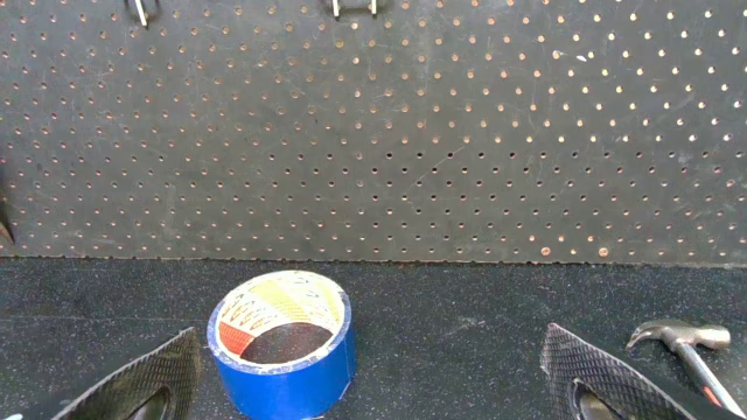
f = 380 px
Query: Which one is closer to the fingertips here, the blue tape roll located at (283, 343) or the hammer located at (689, 349)? Reply in plain English.
Result: Out of the blue tape roll located at (283, 343) and the hammer located at (689, 349), the TCP is closer to the blue tape roll.
